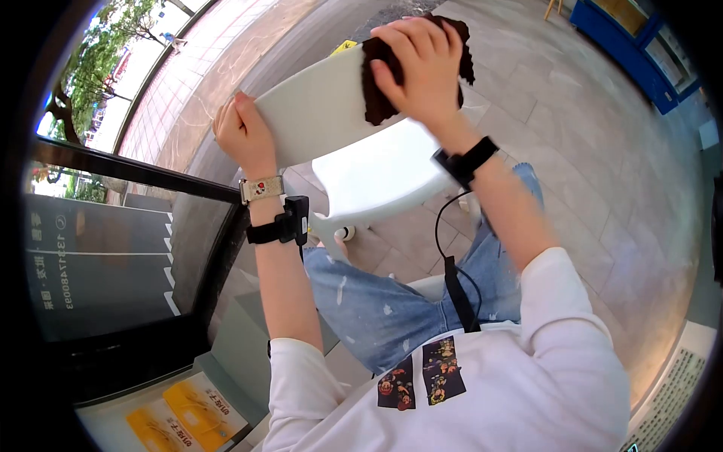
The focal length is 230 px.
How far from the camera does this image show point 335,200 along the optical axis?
552 mm

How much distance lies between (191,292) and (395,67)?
194.2 centimetres

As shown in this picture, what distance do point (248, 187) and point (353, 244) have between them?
2.761 feet

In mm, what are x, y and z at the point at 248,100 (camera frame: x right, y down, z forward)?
(-130, -132, 178)

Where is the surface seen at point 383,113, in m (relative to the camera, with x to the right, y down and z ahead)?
(0.006, -0.135, 0.241)

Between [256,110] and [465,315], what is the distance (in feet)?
1.49

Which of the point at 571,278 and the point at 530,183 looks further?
the point at 530,183

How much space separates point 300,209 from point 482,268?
377 mm

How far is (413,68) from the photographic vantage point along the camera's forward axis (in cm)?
17.7

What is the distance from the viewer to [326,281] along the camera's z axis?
1.739ft

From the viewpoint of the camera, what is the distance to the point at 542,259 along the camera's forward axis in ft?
0.70

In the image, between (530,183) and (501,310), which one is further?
(530,183)

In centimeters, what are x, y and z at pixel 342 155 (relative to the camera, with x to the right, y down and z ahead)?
(-10.4, -22.2, 64.6)

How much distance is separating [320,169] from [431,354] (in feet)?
1.80

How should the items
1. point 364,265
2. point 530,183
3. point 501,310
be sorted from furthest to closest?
1. point 364,265
2. point 530,183
3. point 501,310

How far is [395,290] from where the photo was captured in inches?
20.37

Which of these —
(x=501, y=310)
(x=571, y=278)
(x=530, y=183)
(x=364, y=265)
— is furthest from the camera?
(x=364, y=265)

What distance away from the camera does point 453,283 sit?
0.48 meters

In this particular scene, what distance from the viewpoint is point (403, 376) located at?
26.1 centimetres

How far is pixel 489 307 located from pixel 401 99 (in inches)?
16.01

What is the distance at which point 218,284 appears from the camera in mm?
1257

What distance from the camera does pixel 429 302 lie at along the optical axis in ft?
1.61

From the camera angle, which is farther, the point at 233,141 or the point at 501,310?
the point at 501,310
